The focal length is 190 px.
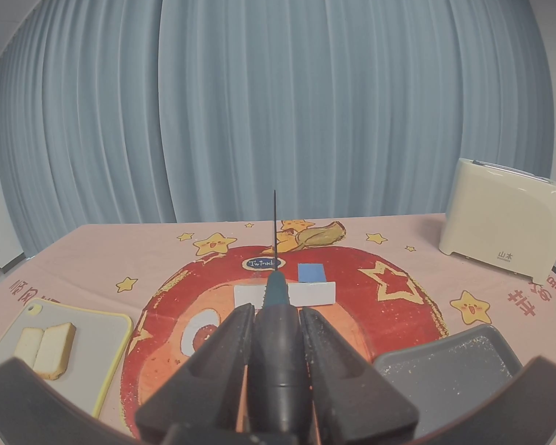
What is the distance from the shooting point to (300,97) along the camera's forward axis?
2.340ft

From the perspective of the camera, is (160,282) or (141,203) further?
(141,203)

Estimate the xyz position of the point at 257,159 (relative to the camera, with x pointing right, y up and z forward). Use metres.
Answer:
(-0.094, 0.291, 0.842)

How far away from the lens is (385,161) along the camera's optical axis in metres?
0.83

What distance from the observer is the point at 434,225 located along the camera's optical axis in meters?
0.36

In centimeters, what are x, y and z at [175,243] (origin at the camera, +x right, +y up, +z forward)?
(-20.6, -4.3, 35.3)

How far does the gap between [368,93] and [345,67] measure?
155 millimetres

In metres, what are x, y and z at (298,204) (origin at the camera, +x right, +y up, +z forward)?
(0.099, 0.090, 0.926)

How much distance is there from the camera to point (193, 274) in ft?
0.88

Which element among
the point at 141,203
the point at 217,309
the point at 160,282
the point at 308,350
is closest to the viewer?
the point at 308,350

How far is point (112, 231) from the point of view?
0.40m

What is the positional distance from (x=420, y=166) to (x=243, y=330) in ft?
3.59

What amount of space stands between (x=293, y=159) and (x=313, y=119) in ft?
0.67

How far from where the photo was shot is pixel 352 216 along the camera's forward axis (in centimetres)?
94.9

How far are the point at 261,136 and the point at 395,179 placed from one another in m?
0.70

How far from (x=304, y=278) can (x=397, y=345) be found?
0.463 feet

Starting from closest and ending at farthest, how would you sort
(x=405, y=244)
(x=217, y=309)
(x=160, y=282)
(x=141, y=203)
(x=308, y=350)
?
(x=308, y=350)
(x=217, y=309)
(x=160, y=282)
(x=405, y=244)
(x=141, y=203)

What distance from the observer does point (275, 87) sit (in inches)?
27.89

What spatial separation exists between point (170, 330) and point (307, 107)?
2.844 ft

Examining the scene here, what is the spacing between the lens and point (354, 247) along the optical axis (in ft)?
1.04

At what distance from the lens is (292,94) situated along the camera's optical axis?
70.7 centimetres

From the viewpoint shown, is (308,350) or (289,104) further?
(289,104)

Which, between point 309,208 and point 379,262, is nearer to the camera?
point 379,262
